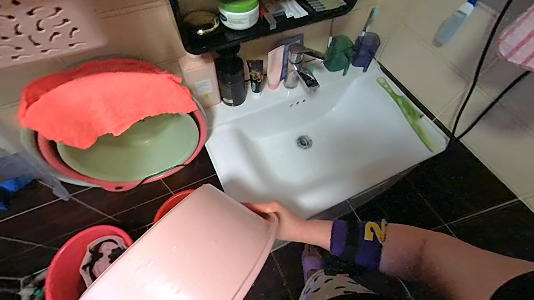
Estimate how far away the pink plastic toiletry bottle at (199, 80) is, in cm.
71.0
